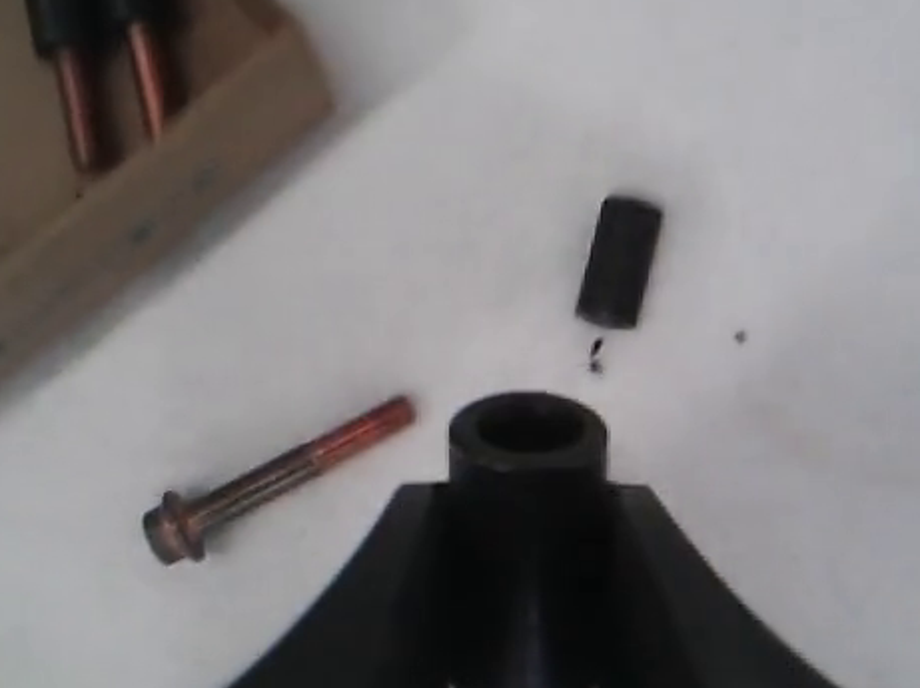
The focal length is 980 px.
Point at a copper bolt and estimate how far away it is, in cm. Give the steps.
Position in the image: (176, 527)
Edge pixels: (148, 541), (373, 447)
Size in the image = √((373 − 148)² + (541 − 447)²) = 244 px
Physical size ≈ 6.8 cm
Depth = focal length × physical size ÷ size in the image = 980 × 6.8 ÷ 244 = 27.3 cm
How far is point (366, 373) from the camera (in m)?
0.318
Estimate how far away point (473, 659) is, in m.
0.109
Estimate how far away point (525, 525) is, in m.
0.102
